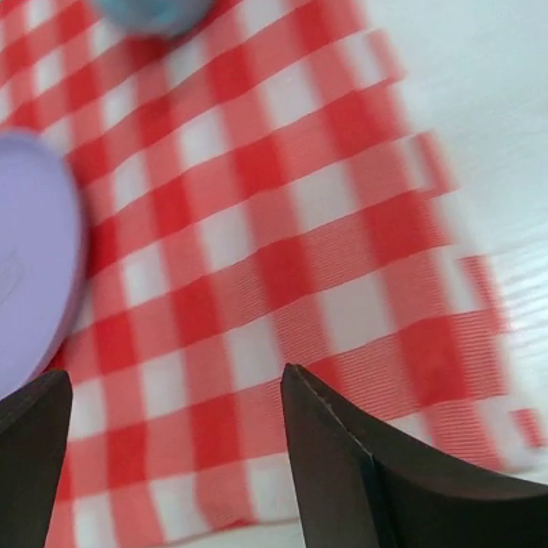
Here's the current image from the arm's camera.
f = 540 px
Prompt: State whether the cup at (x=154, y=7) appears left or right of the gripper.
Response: left

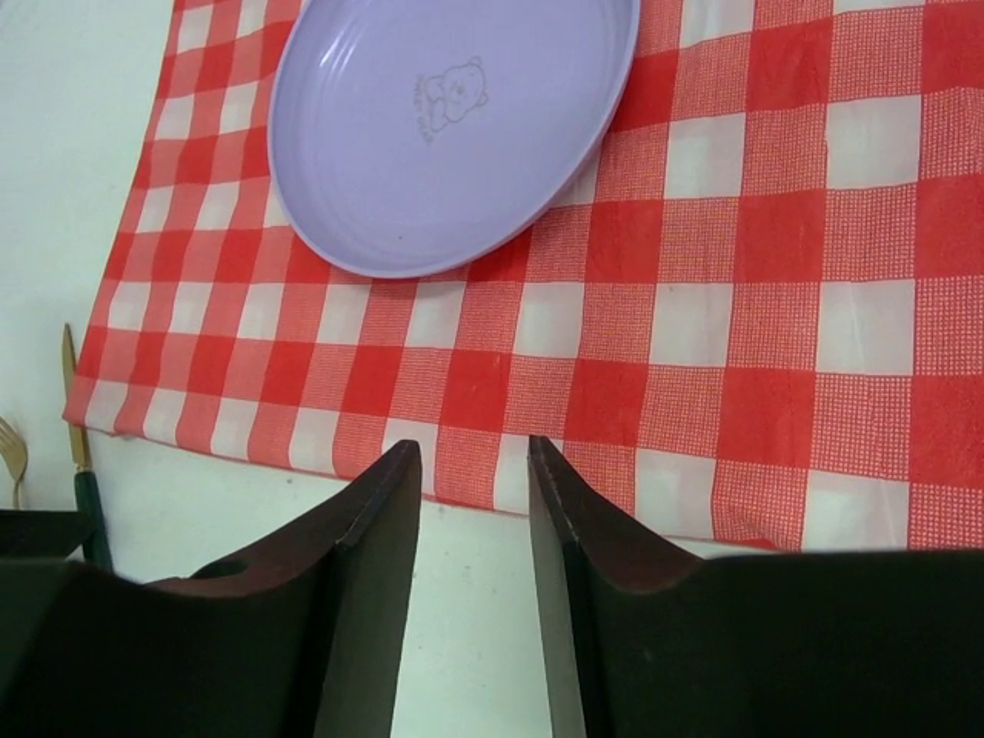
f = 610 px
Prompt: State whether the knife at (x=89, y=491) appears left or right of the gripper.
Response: left

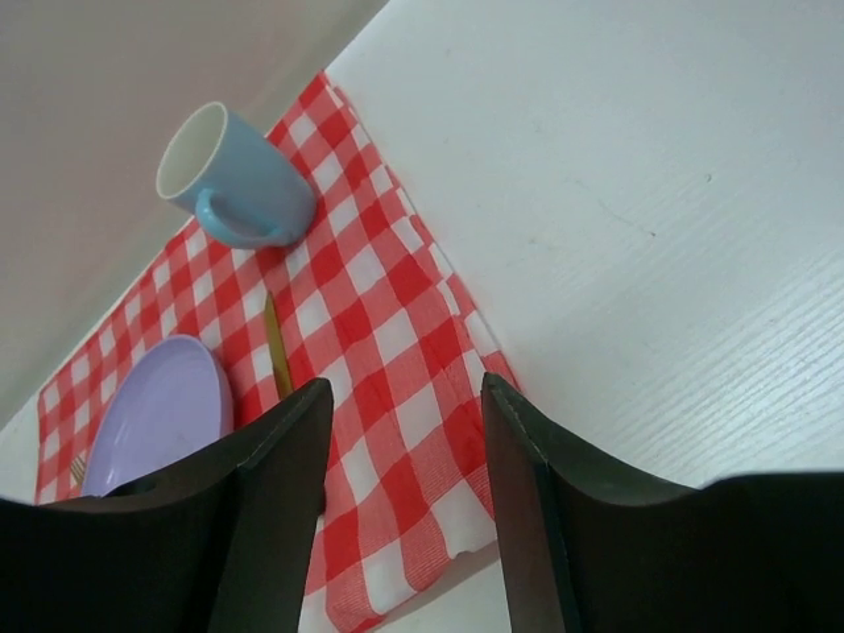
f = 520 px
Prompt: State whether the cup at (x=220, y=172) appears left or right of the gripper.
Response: left

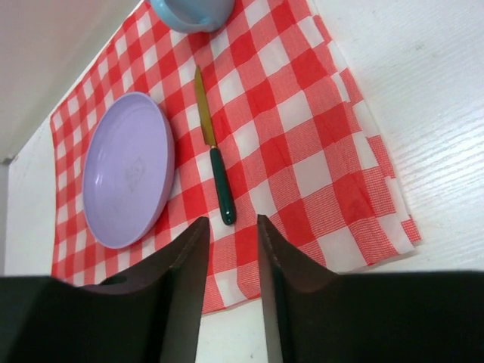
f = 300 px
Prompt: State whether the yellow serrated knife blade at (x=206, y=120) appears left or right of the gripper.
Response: left

